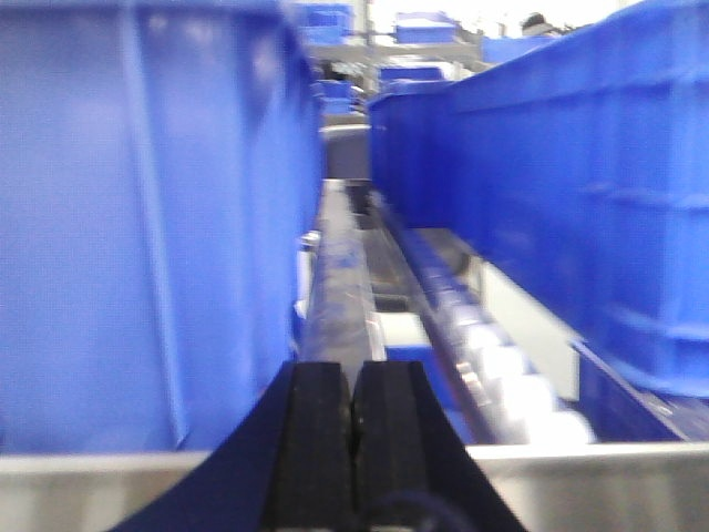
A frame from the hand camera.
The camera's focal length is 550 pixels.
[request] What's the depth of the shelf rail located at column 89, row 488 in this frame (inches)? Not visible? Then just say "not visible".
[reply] ~6.8 in
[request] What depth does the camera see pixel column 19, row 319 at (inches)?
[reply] ~7.3 in
